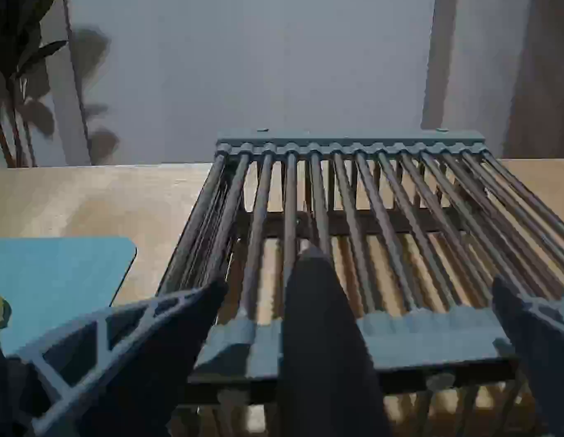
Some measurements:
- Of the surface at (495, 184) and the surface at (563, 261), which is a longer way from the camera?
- The surface at (495, 184)
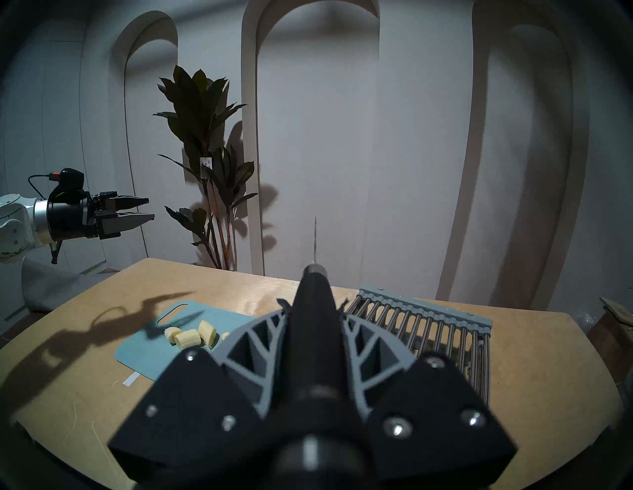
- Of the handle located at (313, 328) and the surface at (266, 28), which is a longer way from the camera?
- The surface at (266, 28)
